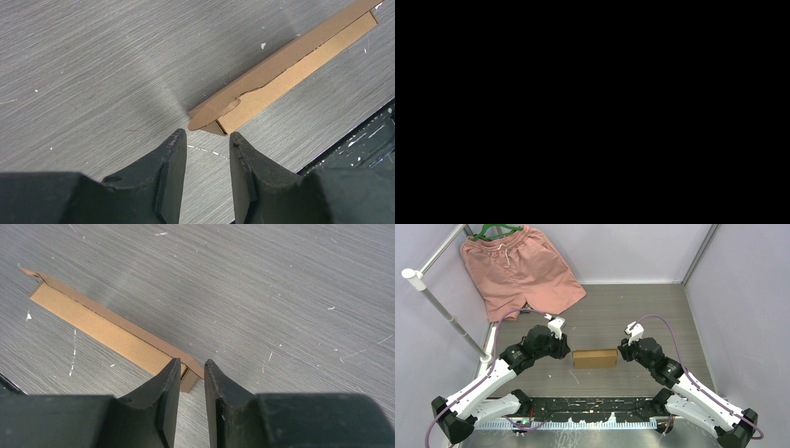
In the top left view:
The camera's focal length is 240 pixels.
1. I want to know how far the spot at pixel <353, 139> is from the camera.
It's 37.0 centimeters away.
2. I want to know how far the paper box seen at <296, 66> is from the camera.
It's 20.7 centimeters away.
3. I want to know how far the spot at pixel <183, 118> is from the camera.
It's 32.8 centimeters away.
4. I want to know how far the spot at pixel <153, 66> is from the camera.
It's 32.2 centimeters away.
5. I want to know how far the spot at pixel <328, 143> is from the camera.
It's 36.3 centimeters away.
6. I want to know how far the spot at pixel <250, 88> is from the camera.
It's 19.6 centimeters away.
